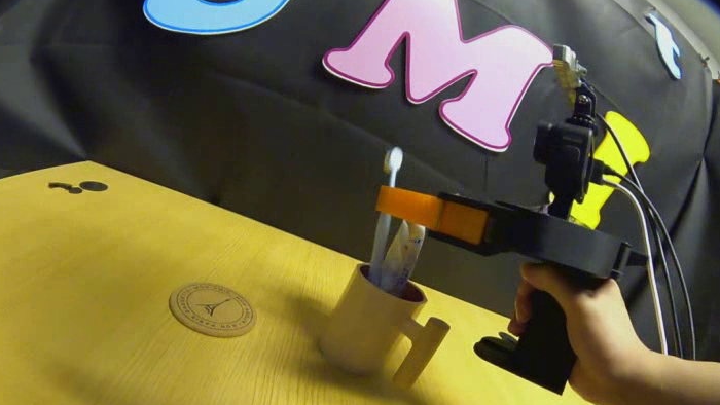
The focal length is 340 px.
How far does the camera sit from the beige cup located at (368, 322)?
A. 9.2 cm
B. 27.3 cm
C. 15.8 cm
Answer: B
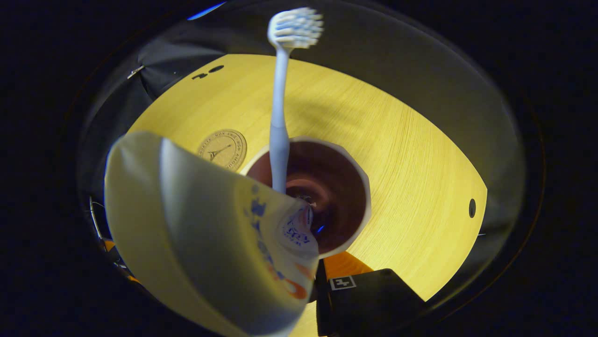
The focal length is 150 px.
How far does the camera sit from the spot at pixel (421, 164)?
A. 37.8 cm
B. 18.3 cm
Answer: B
